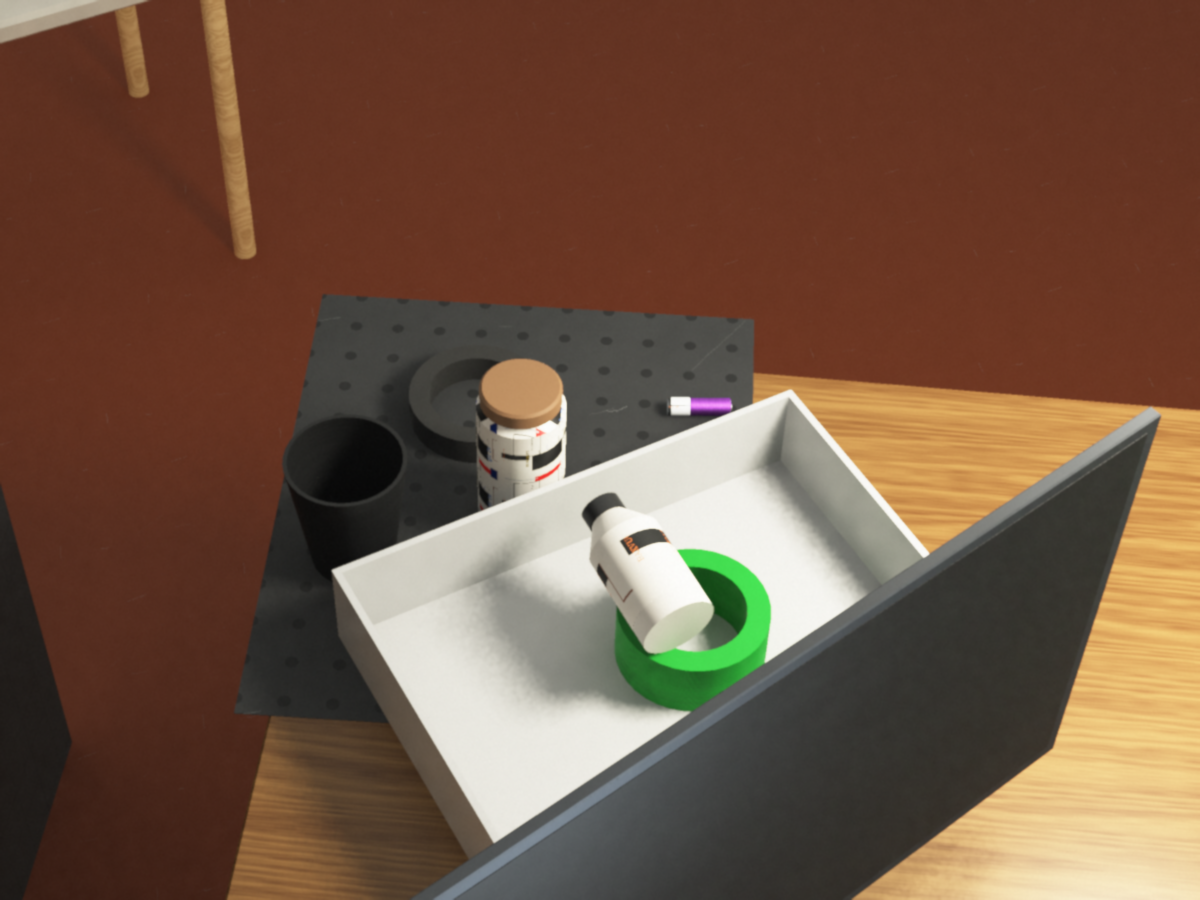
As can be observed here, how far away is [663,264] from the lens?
276.3 cm

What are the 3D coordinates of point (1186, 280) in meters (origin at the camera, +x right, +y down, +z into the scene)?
(0.771, -0.223, 2.769)

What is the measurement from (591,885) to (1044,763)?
0.544 metres

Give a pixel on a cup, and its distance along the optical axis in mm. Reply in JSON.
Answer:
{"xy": [346, 475], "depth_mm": 1563}

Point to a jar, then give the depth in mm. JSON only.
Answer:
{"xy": [519, 431], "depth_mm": 1495}

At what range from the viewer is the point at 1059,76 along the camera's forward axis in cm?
305.7

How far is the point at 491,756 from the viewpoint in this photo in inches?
57.26

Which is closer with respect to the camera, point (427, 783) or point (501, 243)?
point (427, 783)

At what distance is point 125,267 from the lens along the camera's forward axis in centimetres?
273.1

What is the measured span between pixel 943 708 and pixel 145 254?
5.874 ft

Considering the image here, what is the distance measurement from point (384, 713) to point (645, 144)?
1587 mm

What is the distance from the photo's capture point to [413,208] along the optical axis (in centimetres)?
282.4

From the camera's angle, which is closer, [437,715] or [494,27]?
[437,715]

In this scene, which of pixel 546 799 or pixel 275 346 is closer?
pixel 546 799

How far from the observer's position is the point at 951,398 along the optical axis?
1.704 meters

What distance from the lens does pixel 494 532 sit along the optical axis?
60.06 inches

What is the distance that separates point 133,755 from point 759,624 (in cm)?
98.2

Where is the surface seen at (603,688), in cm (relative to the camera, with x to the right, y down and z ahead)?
(0.2, 16.9, 149.6)

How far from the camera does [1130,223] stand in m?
2.842
